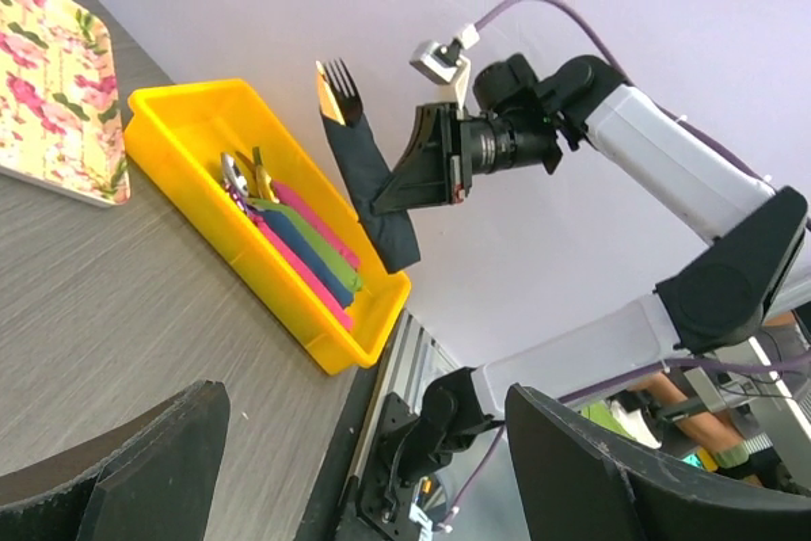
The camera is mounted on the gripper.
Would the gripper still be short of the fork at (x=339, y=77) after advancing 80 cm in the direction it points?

no

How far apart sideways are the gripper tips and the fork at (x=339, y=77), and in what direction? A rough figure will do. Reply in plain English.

Should be 3 cm to the left.

